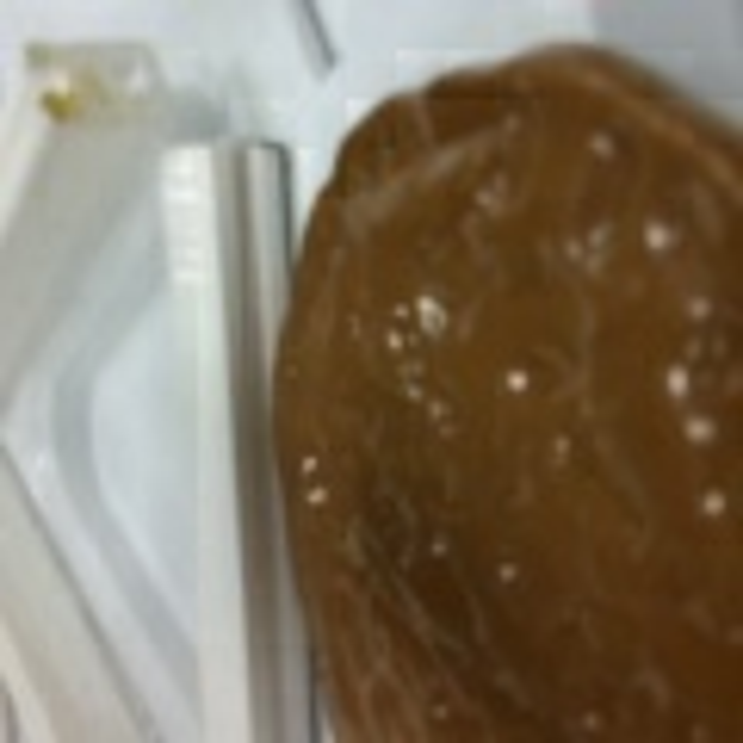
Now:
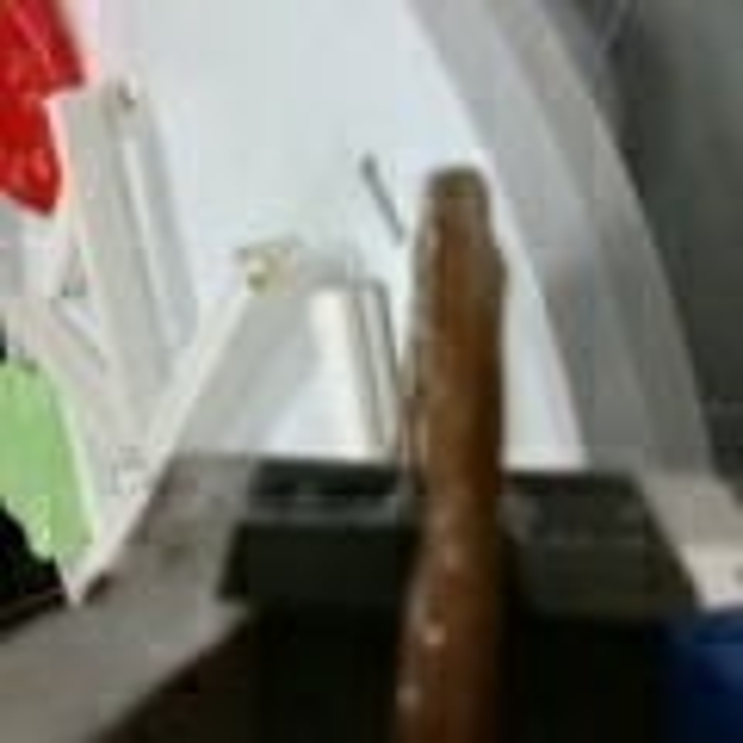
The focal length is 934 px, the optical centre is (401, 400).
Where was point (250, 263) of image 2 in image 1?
[52, 75]
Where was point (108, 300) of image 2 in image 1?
out of view
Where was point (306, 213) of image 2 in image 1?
[173, 20]
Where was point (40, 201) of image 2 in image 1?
out of view
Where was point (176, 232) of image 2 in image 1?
out of view
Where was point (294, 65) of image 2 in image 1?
out of view
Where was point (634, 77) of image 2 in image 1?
out of view
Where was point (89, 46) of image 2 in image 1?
out of view
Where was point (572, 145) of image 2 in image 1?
out of view
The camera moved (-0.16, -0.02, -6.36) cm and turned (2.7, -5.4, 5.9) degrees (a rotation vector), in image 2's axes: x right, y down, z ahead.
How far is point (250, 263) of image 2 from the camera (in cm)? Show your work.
In image 1: (52, 75)
Lens distortion: small
Without the rotation = (52, 75) rotated by (-2.7, 5.4, -5.9) degrees = (126, 164)
Shift in x = 126 - 250 = -124 px
Pixels from centre = 126 - 401 = -275 px
Depth = (focal length × move right - pixels from centre × move ahead) / shift = (934 × (-0.16) - (-275) × (-6.36)) / (-124) = (-149.44 - 1749) / (-124) = -1898.44 / (-124) = 15.3 cm
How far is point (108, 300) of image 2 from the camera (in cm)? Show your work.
In image 1: out of view, so can't triangulate
Depth ≈ 21.3 cm
